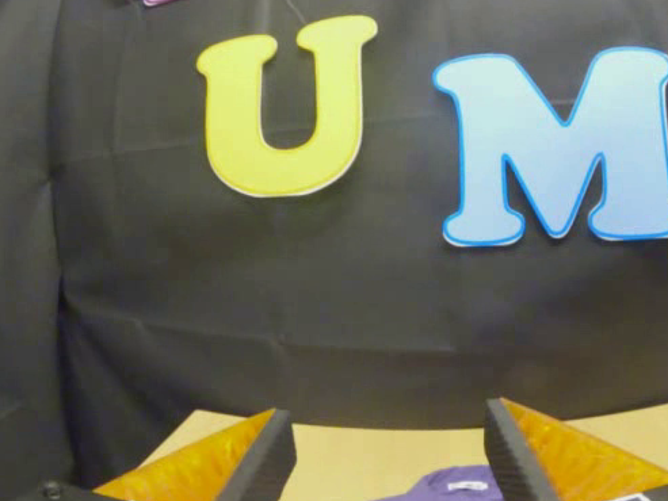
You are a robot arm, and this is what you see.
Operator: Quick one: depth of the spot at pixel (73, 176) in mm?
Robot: 1005
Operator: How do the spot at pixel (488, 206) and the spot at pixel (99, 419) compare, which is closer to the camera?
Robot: spot at pixel (488, 206)
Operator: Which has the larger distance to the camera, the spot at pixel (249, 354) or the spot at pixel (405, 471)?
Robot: spot at pixel (249, 354)
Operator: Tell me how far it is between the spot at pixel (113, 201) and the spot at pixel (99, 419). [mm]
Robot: 826
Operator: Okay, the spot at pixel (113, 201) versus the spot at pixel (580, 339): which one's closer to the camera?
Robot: spot at pixel (580, 339)
